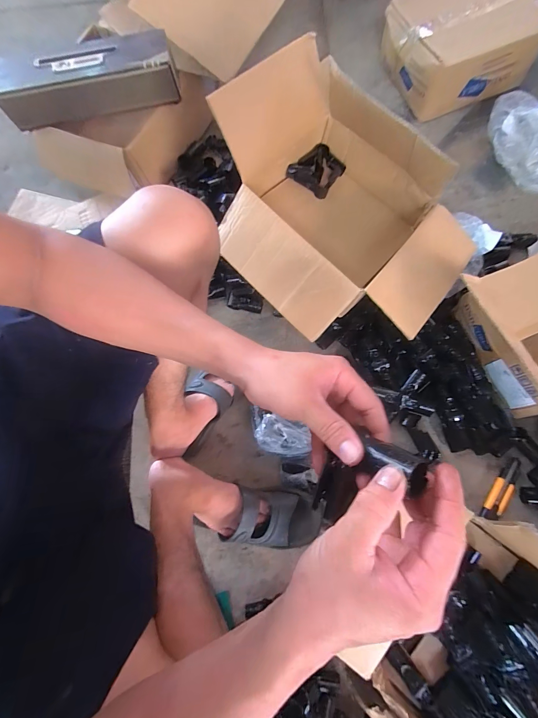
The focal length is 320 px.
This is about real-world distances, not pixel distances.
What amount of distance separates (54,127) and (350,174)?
716 millimetres

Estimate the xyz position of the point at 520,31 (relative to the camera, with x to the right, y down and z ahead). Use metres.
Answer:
(0.626, -0.813, 0.740)

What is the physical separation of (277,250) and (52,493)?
1.649ft

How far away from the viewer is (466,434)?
0.636 meters

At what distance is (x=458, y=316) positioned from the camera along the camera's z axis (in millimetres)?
682

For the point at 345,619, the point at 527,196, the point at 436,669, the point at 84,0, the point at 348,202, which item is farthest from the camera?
the point at 84,0

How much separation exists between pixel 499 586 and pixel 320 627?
0.559 meters

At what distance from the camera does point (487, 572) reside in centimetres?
56.1

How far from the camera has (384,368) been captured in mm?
677

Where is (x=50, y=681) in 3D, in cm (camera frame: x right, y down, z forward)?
(-20.4, 30.1, 31.4)

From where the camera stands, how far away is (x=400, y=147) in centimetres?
58.0

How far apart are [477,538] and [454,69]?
1.091 metres

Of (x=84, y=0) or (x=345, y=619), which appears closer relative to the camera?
(x=345, y=619)

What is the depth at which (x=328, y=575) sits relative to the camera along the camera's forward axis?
0.207 metres

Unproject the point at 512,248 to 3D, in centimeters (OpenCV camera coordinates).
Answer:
(60.3, -27.5, 74.9)

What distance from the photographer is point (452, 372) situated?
645 mm

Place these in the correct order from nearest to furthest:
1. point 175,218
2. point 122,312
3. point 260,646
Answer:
point 260,646 < point 122,312 < point 175,218

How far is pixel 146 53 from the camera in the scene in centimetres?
67.6

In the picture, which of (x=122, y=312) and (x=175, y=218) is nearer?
(x=122, y=312)

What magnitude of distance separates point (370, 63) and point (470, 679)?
1455 mm

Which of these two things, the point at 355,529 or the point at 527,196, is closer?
the point at 355,529

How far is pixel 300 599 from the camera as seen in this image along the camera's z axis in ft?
0.704

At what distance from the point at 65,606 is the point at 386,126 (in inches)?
33.03
